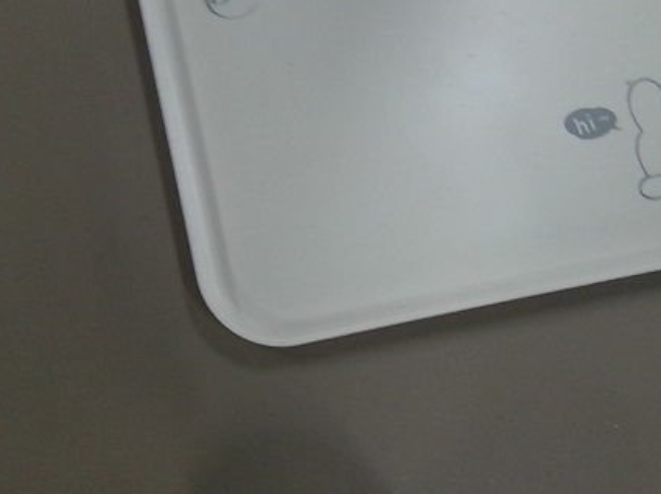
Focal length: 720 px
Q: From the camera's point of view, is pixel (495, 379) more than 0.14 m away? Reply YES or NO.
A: YES
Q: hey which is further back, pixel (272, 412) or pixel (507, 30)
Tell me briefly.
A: Looks like pixel (507, 30).
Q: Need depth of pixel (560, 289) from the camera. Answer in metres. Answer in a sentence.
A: It's about 0.330 m away.
